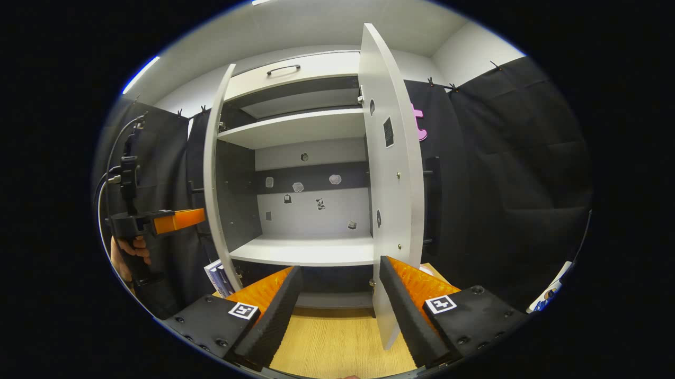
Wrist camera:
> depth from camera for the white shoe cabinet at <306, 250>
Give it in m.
About 0.540 m.
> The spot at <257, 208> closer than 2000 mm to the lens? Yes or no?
Yes
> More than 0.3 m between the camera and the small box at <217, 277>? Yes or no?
Yes
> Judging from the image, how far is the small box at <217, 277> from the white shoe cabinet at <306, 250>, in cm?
Estimated: 40.3 cm.
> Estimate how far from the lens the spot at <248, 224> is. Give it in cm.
Roughly 63.5 cm.
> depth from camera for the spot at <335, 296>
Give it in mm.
About 515 mm.
